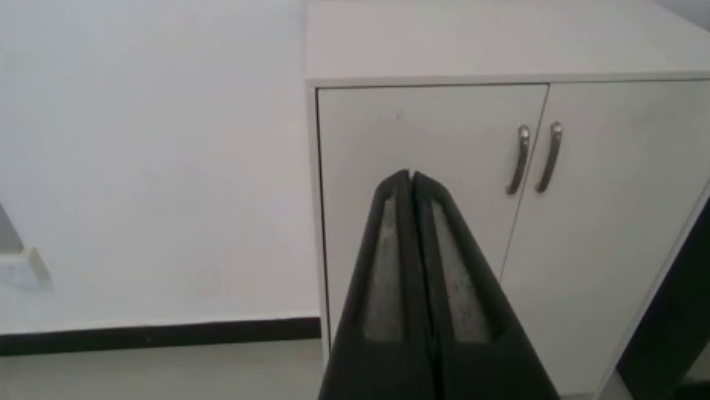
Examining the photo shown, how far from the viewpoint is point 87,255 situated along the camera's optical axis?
1055mm

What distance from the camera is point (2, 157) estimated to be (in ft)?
2.968

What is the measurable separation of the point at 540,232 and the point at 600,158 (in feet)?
0.435

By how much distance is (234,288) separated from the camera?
45.41 inches

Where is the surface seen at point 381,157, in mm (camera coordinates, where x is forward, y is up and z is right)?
(595, 50, 32)

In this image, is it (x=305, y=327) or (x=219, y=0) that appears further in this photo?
(x=305, y=327)

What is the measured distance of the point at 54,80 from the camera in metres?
0.829

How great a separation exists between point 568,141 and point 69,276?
1020 mm

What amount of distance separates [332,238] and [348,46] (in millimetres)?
240

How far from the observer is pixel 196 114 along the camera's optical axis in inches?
34.81

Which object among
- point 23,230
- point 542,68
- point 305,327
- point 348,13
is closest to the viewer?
point 542,68

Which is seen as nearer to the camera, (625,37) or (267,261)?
(625,37)

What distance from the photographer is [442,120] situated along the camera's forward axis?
0.576 metres

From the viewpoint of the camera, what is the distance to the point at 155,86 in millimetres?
849

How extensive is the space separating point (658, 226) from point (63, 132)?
98.0 centimetres

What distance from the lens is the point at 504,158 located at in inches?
24.47

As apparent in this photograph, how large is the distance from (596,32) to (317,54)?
383 mm

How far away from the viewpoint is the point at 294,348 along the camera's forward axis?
123.7 cm

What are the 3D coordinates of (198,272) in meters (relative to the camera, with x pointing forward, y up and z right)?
(1.109, -0.159, -0.343)

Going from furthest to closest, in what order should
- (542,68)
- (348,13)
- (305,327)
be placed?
(305,327)
(348,13)
(542,68)

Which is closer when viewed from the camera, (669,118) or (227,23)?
(669,118)

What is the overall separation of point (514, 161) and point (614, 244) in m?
0.251

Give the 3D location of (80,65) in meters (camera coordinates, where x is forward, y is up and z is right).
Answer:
(0.819, 0.215, -0.438)
